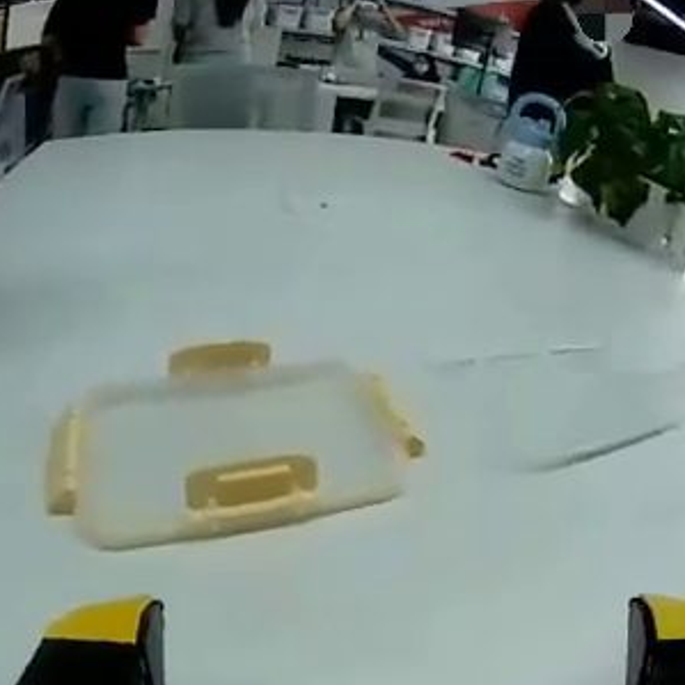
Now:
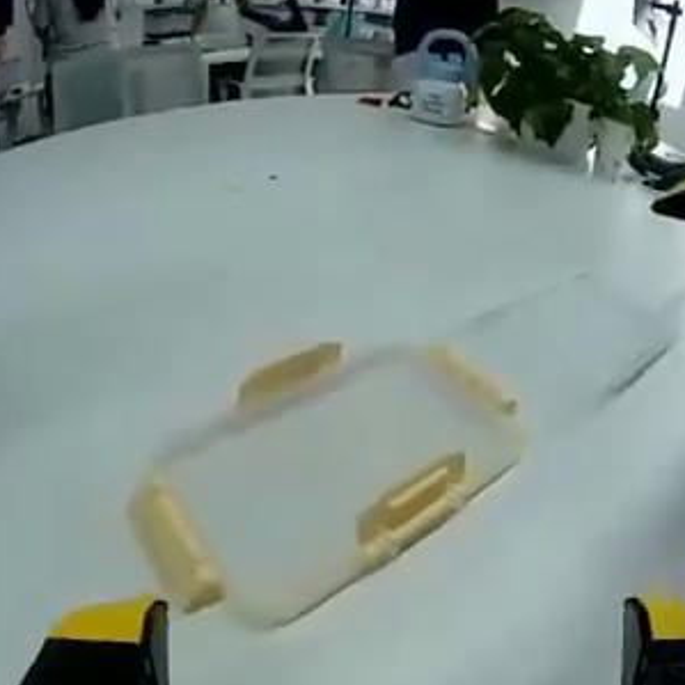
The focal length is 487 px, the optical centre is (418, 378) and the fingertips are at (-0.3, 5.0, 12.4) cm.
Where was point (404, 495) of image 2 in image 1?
[234, 475]
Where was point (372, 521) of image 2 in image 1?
[201, 489]
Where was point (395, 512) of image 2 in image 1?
[221, 487]
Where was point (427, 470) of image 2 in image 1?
[266, 461]
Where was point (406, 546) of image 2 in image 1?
[239, 529]
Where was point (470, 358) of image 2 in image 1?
[396, 392]
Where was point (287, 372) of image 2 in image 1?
[213, 359]
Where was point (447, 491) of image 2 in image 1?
[293, 492]
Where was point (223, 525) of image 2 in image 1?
[107, 462]
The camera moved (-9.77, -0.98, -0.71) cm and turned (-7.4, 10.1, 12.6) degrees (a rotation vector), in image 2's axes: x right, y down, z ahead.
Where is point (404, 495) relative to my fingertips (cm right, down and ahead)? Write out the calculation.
Same point in image 1: (234, 475)
Lens distortion: small
Without the rotation = (234, 475) rotated by (7.4, -10.1, -12.6) degrees = (155, 466)
Disparity in x = 155 − 404 = -249 px
Pixels from centre = 155 − 418 = -263 px
Depth = (focal length × move right − pixels from centre × move ahead) ÷ disparity = (487 × (-9.77) − (-263) × (-0.71)) ÷ (-249) = (-4757.99 − 186.73) ÷ (-249) = -4944.72 ÷ (-249) = 19.9 cm
Right of the camera = (x − centre x) × depth ÷ focal length = (404 − 418) × 19.9 ÷ 487 = -0.6 cm
Down from the camera = (y − centre y) × depth ÷ focal length = (495 − 378) × 19.9 ÷ 487 = 4.8 cm
From the fingertips = (right, down, depth) − fingertips = (-0.6, 4.8, 19.9) − (-0.3, 5.0, 12.4) = (-0.3, -0.2, 7.5) cm
Between the fingers? no
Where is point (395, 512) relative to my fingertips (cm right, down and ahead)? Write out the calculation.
Same point in image 1: (221, 487)
Lens distortion: large, but it has little effect on this depth
Without the rotation = (221, 487) rotated by (7.4, -10.1, -12.6) degrees = (145, 482)
Disparity in x = 145 − 395 = -250 px
Pixels from centre = 145 − 418 = -273 px
Depth = (focal length × move right − pixels from centre × move ahead) ÷ disparity = (487 × (-9.77) − (-273) × (-0.71)) ÷ (-250) = (-4757.99 − 193.83) ÷ (-250) = -4951.82 ÷ (-250) = 19.8 cm
Right of the camera ≈ -1.0 cm
Down from the camera ≈ 5.6 cm
From the fingertips = (right, down, depth) − fingertips = (-1.0, 5.6, 19.8) − (-0.3, 5.0, 12.4) = (-0.7, 0.6, 7.4) cm
Between the fingers? no
